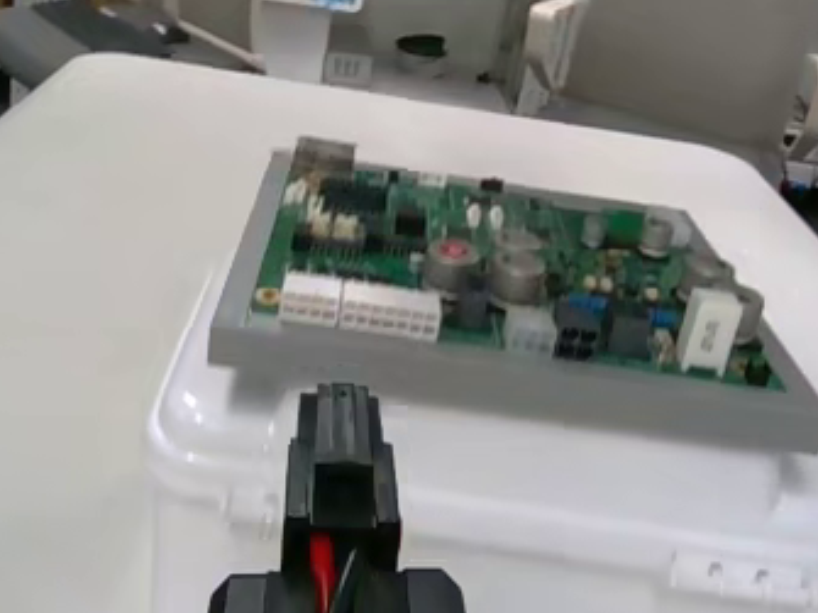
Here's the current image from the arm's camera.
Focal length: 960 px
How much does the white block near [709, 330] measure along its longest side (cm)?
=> Approximately 2.5 centimetres.
